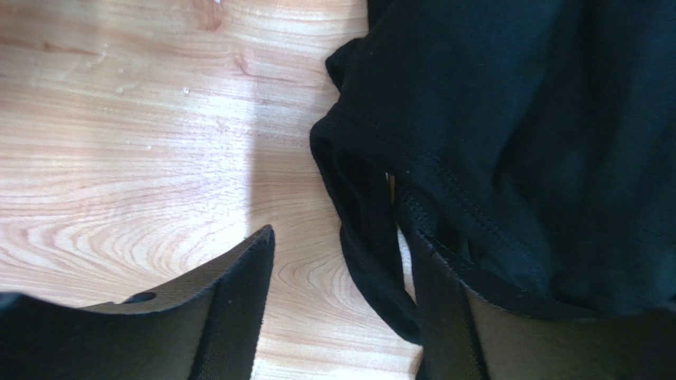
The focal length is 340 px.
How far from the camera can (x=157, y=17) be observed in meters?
0.138

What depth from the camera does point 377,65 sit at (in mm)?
121

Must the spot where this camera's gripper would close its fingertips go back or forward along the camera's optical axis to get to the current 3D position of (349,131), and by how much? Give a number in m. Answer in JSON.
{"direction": "back", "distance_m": 0.024}

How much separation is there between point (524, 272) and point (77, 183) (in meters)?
0.195

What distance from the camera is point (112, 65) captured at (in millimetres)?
141

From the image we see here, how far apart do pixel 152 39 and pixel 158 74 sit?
1.4cm

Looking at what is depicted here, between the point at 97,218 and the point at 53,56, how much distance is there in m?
0.069

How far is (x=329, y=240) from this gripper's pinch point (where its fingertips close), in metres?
0.017

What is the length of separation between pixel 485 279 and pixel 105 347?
83 millimetres

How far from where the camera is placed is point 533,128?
0.424ft

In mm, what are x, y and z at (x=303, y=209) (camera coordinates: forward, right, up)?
(160, -18, -8)

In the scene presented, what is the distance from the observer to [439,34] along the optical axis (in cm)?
11.5

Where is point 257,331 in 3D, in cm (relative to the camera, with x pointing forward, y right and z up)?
(12.2, -3.1, -5.0)

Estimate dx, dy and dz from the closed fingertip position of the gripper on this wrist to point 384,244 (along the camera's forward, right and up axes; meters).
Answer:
(0.005, 0.019, -0.004)

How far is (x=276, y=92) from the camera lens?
5.85 inches

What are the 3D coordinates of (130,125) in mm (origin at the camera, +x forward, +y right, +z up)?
(146, -91, 29)

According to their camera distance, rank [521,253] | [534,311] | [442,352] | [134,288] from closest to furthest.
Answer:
[534,311] < [442,352] < [521,253] < [134,288]

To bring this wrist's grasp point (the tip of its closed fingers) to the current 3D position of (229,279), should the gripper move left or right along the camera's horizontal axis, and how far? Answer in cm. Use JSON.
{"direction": "left", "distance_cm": 3.0}

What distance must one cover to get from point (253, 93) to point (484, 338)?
12.6 centimetres

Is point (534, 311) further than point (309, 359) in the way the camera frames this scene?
No

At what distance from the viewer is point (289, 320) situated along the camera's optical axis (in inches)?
6.74

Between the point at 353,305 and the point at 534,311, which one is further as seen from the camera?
the point at 353,305

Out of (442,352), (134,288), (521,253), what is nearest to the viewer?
(442,352)

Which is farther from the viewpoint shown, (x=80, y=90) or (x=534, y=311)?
(x=80, y=90)

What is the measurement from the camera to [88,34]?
13.8cm

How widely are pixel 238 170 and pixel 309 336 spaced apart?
9.1 cm

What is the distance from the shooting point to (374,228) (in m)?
0.152
